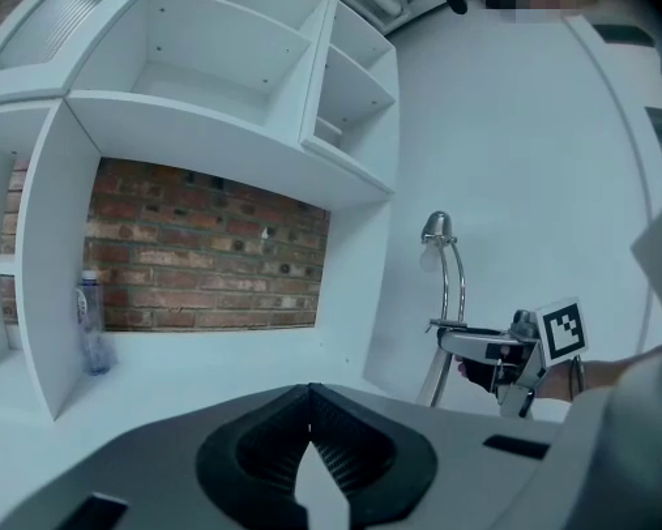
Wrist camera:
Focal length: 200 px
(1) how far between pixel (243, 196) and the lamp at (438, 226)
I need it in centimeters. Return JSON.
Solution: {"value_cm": 52.4}
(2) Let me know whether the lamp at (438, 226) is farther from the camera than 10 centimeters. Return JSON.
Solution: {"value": true}
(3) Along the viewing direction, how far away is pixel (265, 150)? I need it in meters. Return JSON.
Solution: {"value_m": 0.335}
